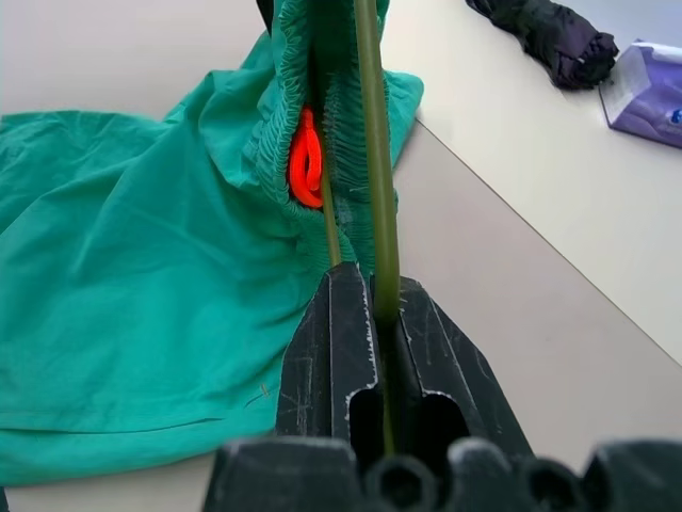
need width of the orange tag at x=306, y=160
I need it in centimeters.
1.0 cm
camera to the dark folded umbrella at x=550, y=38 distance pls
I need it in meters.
0.499 m
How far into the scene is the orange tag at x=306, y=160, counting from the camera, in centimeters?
13.6 cm
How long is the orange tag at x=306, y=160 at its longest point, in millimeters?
31 mm
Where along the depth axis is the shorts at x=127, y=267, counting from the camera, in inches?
9.7 in
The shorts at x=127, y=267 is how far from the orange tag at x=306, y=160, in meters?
0.164 m
